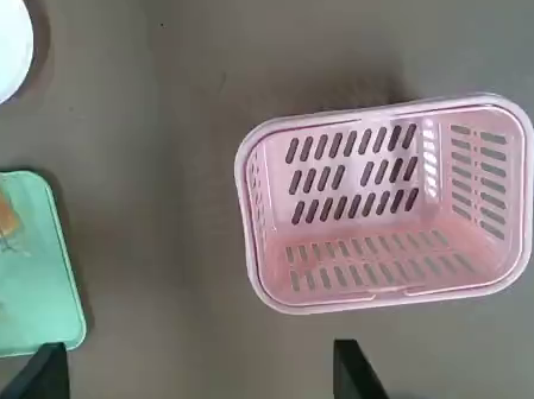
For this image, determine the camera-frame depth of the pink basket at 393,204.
about 23.2 inches
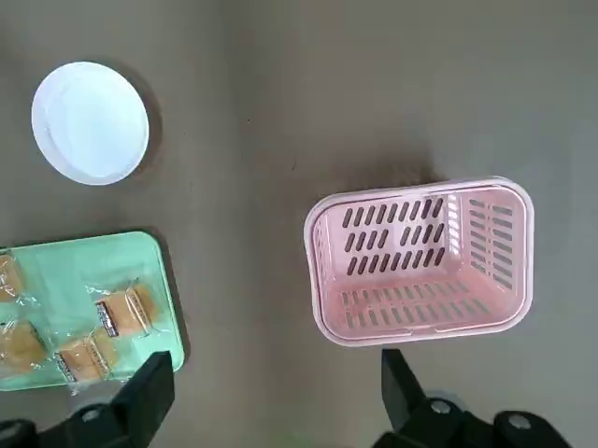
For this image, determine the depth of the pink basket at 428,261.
about 23.5 inches
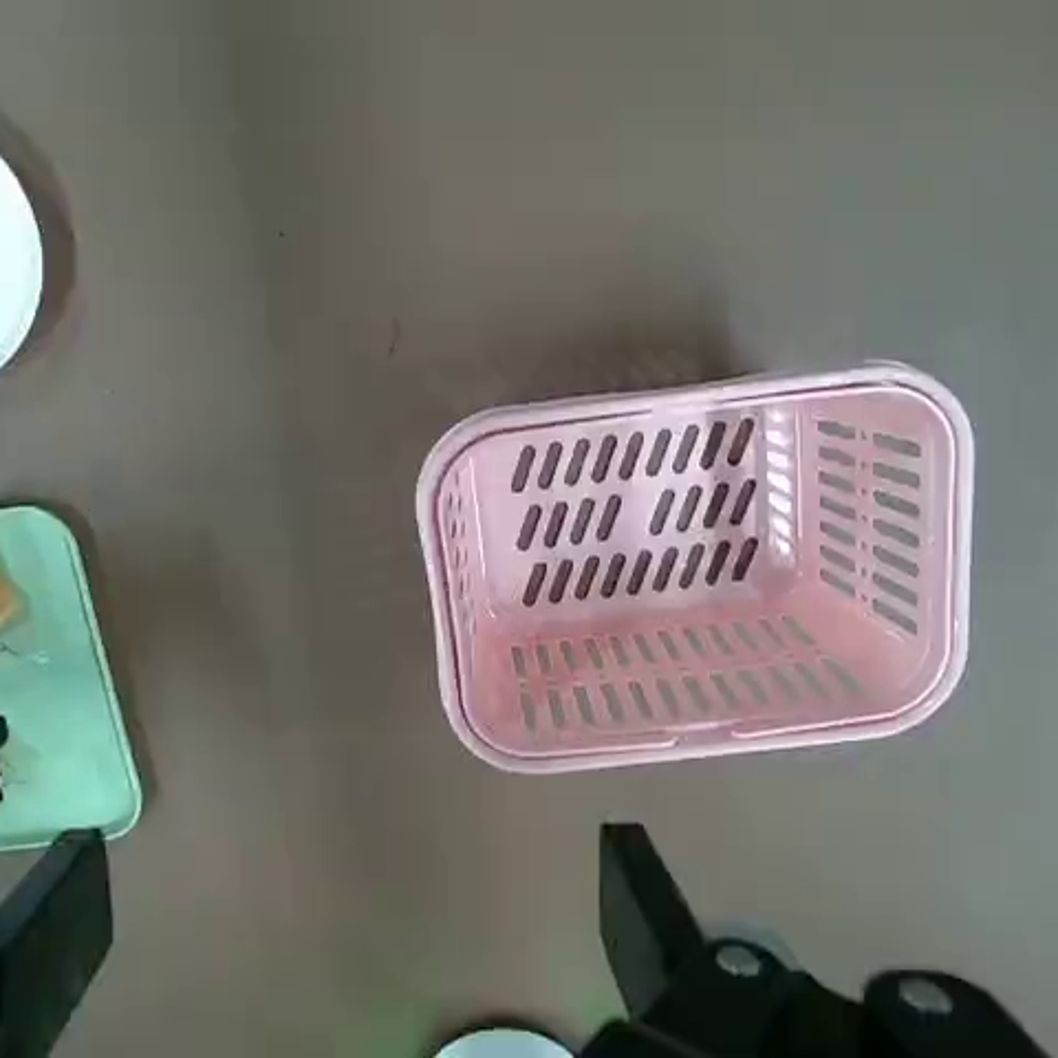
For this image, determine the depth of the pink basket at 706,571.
about 23.2 inches
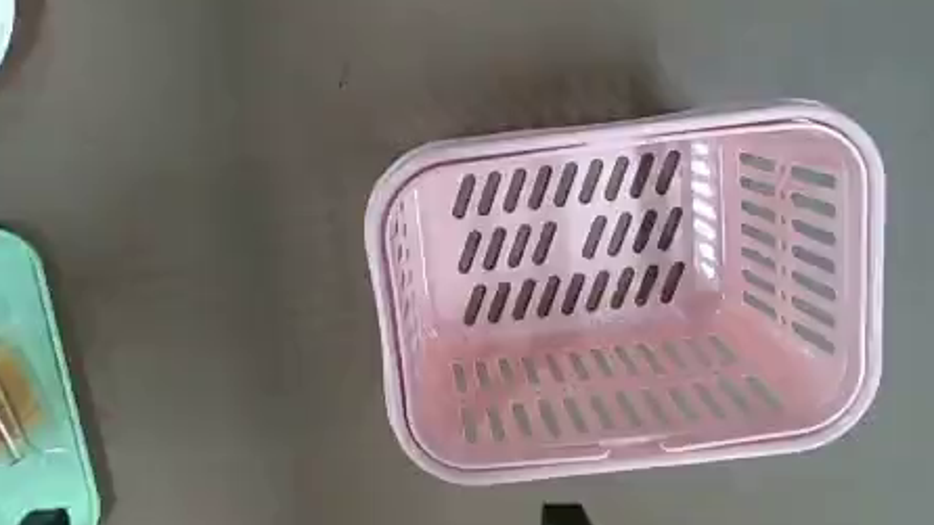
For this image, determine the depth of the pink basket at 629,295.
about 23.4 inches
